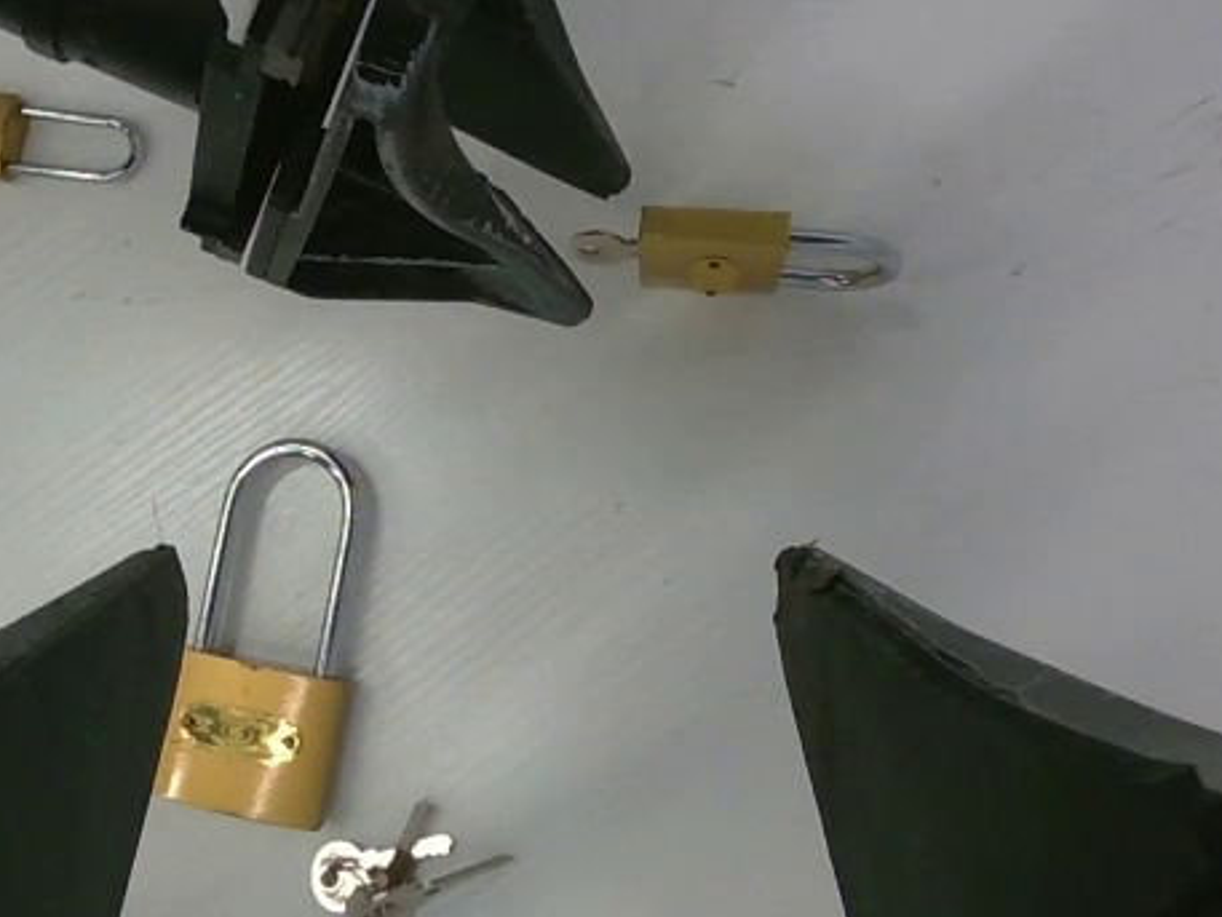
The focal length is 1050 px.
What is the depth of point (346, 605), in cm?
32.6
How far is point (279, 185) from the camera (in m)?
0.213
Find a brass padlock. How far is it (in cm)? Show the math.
Pixel: (252, 733)
Edge pixels: (236, 813), (320, 448)
Span in pixels = sqrt((320 - 236)^2 + (813 - 448)^2) = 375 px
True span: about 11.2 cm
Depth = focal length * true span / span in pixels = 1050 * 11.2 / 375 = 31.4 cm
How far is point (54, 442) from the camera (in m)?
0.350
